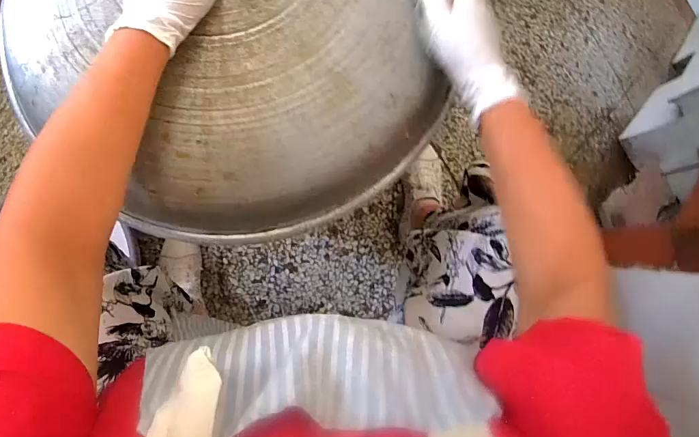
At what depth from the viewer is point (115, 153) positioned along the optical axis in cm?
23.7

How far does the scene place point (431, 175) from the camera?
0.853 meters

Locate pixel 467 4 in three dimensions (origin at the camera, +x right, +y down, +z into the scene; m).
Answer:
(0.118, -0.183, 0.339)

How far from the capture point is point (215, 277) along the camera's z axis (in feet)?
2.783

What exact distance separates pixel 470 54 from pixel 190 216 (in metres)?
0.279

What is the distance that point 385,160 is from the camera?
38.7 centimetres

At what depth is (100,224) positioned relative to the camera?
234 millimetres

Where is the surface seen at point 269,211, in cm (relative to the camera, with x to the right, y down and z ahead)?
(-6.9, -0.6, 35.9)

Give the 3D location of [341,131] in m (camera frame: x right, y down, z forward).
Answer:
(-0.006, -0.072, 0.346)

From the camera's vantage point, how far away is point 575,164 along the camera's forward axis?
104.5 centimetres

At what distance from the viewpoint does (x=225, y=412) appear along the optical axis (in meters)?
0.212

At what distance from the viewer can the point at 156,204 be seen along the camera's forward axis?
343 millimetres

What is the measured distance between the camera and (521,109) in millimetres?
318
